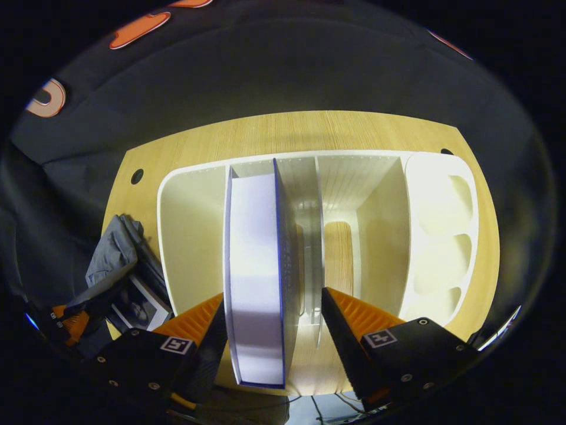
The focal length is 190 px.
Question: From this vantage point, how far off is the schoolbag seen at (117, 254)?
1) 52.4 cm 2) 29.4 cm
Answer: 2)

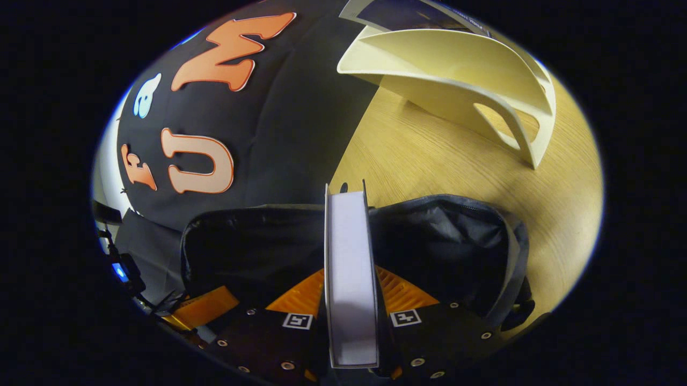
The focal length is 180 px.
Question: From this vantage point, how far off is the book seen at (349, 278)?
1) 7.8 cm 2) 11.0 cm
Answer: 2)

